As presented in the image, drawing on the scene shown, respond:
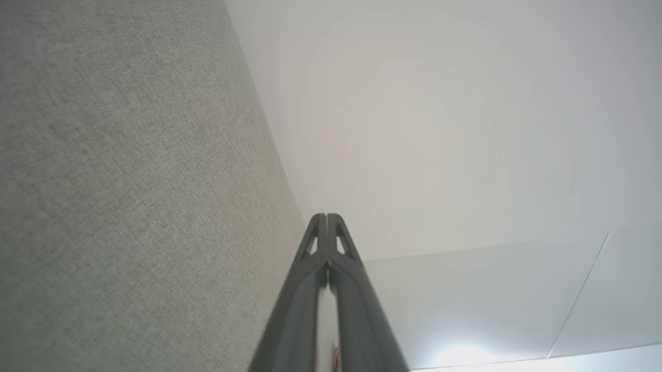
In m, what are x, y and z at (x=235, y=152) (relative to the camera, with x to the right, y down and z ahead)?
(-0.106, -0.051, 0.280)

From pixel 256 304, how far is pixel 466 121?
469mm

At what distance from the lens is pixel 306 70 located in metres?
0.44

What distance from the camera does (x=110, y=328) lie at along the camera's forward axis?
129mm

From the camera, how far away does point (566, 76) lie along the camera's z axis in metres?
0.42

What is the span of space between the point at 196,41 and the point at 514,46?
47.8 centimetres

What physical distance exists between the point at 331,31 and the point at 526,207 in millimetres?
559

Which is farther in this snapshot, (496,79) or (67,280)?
(496,79)

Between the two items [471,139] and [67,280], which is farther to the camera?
[471,139]

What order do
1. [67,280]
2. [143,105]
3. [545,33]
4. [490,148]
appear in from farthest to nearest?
[490,148], [545,33], [143,105], [67,280]

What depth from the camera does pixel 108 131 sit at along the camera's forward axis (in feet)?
0.46

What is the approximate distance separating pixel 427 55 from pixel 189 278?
0.47 meters

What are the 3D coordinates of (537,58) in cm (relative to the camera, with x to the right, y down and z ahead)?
(35.1, -23.8, 41.4)

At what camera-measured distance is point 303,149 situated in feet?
1.76

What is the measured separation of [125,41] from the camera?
0.524ft

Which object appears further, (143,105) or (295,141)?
(295,141)

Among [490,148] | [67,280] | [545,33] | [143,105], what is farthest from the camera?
[490,148]

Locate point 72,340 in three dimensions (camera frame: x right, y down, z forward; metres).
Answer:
(-0.123, 0.068, 0.112)

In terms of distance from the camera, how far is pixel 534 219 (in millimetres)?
582

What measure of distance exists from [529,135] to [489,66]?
0.16 meters

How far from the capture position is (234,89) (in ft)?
1.03

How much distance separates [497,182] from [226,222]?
1.799 ft

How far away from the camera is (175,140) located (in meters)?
0.19
